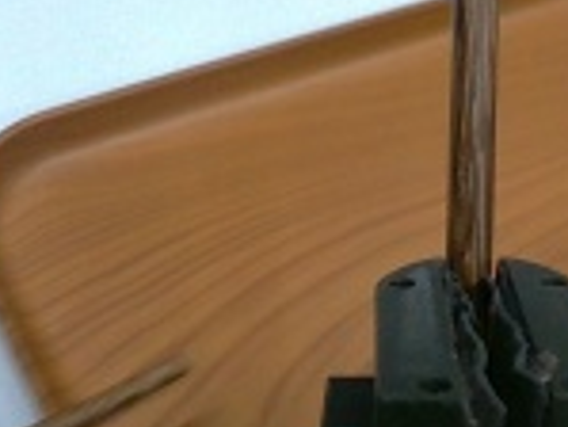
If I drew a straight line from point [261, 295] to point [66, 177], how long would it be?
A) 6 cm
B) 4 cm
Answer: A
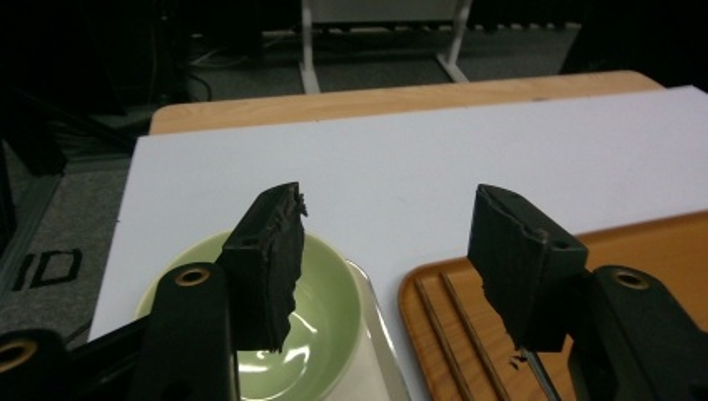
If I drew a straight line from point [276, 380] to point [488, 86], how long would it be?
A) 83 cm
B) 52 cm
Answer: B
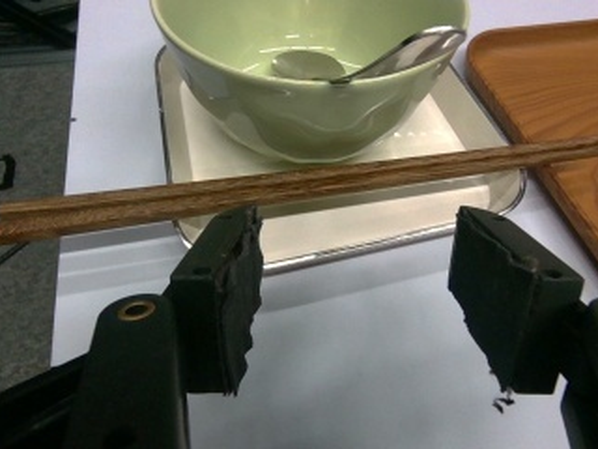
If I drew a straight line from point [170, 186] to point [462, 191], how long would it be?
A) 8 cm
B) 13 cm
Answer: B
